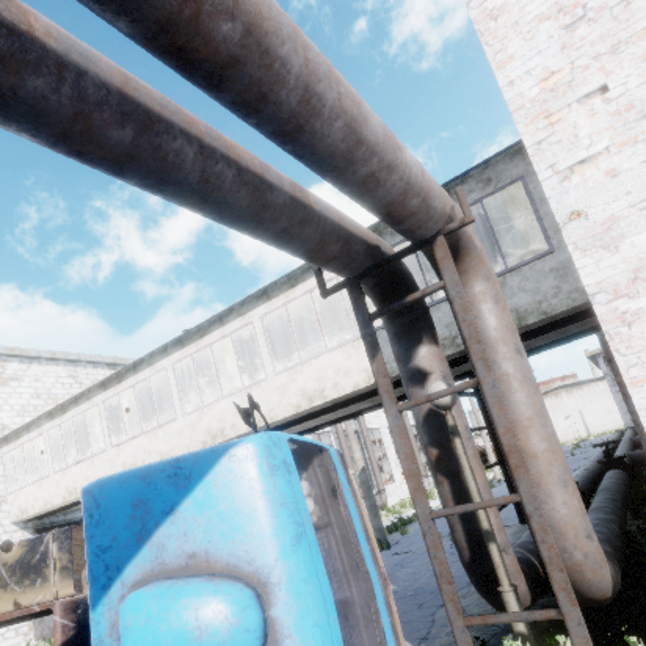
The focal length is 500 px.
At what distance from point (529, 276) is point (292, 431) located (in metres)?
7.67

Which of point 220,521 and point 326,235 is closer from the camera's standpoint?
point 220,521

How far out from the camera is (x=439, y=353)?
6055 millimetres

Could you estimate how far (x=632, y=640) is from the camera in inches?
196

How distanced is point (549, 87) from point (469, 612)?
8063 mm

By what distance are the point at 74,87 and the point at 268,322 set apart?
1259 cm

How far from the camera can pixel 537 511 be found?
4.31 metres

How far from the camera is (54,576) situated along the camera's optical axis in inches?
225

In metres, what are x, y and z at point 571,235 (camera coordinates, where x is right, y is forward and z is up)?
(2.35, 5.06, 0.79)

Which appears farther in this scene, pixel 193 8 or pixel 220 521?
pixel 220 521

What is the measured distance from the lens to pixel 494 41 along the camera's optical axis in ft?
18.9

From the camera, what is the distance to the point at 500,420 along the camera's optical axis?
4.59m

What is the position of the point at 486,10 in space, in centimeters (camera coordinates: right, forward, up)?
(171, 587, 326)

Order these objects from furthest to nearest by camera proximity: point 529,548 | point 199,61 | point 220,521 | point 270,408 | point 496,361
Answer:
point 270,408 > point 529,548 > point 496,361 > point 220,521 > point 199,61

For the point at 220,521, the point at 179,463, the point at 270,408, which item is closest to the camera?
the point at 220,521

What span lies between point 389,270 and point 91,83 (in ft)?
12.6

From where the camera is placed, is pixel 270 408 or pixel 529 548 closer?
pixel 529 548

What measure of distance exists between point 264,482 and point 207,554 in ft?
2.28

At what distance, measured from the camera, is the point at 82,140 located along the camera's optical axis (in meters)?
2.80

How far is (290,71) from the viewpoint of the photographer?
2913 millimetres

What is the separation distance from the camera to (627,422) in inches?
1716

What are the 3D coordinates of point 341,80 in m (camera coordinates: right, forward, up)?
(0.10, 3.35, 1.48)

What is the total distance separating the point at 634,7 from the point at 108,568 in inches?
264
